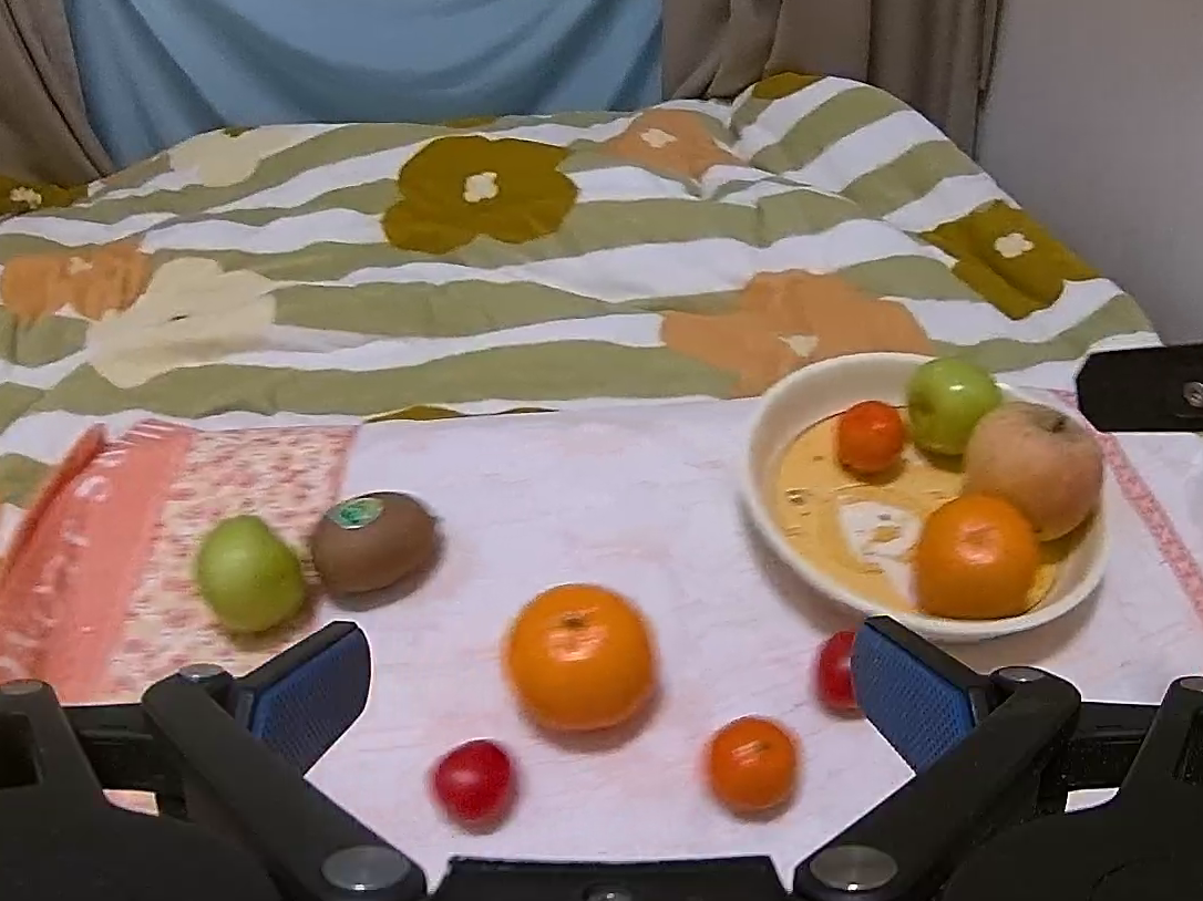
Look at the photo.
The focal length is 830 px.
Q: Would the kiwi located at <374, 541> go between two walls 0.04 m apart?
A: No.
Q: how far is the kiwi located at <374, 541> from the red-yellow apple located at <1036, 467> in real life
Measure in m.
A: 0.304 m.
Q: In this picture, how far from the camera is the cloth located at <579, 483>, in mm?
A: 432 mm.
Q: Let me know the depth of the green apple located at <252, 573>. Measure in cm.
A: 33.7 cm.
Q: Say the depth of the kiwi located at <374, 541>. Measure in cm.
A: 36.1 cm.
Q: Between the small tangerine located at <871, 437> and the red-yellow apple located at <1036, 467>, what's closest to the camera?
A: The red-yellow apple.
